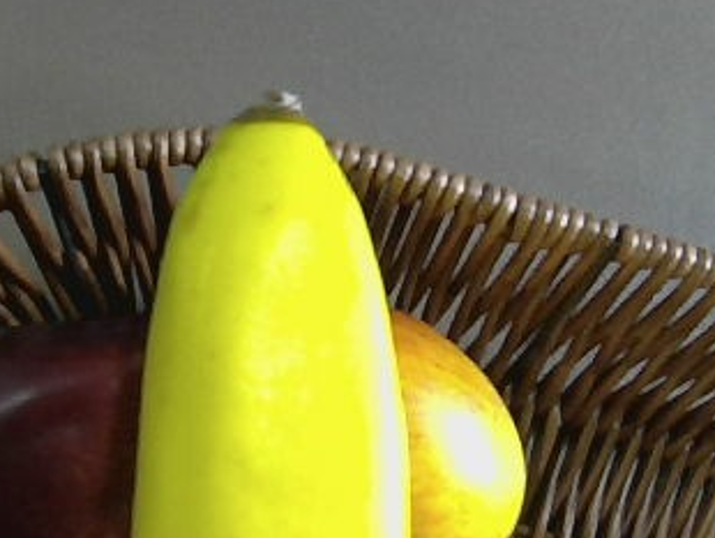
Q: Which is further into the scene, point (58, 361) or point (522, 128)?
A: Point (522, 128)
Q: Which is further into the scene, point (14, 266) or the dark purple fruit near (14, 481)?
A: Point (14, 266)
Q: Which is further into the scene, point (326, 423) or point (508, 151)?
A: Point (508, 151)
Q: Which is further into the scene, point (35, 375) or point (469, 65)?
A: Point (469, 65)
